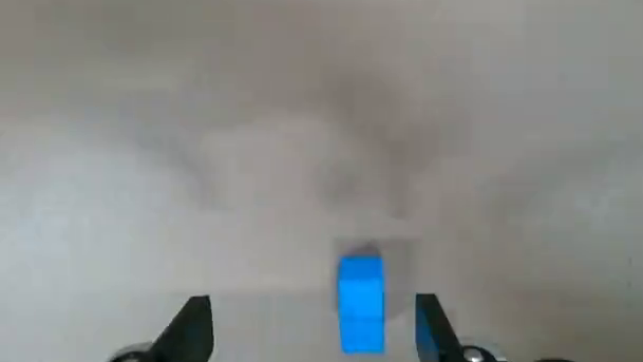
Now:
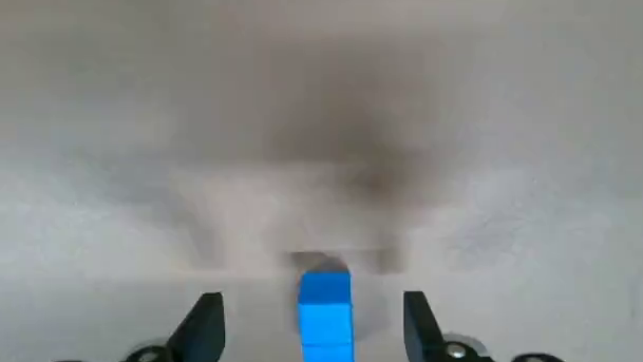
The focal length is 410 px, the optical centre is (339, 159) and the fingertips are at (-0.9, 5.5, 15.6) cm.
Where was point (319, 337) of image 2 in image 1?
[354, 313]
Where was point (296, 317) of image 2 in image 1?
[334, 296]
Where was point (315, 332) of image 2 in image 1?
[350, 310]
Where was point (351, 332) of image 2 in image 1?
[382, 311]
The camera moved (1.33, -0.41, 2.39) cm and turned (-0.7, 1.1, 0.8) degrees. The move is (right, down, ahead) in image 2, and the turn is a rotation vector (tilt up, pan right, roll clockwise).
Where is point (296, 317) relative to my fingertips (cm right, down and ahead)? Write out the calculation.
Match in image 1: (334, 296)
Lens distortion: small
Corrected for the turn = (334, 296) rotated by (0.7, -1.1, -0.8) degrees = (328, 291)
Parallax in x = 328 − 296 = 32 px
Pixels from centre = 328 − 339 = -11 px
Depth = (focal length × move right − pixels from centre × move ahead) ÷ parallax = (410 × 1.33 − (-11) × 2.39) ÷ 32 = (545.3 − (-26.29)) ÷ 32 = 571.59 ÷ 32 = 17.9 cm
Right of the camera = (x − centre x) × depth ÷ focal length = (296 − 339) × 17.9 ÷ 410 = -1.9 cm
Down from the camera = (y − centre y) × depth ÷ focal length = (317 − 159) × 17.9 ÷ 410 = 6.9 cm
Offset = (right, down, depth) − fingertips = (-1.9, 6.9, 17.9) − (-0.9, 5.5, 15.6) = (-1.0, 1.4, 2.3) cm
Between the fingers? no
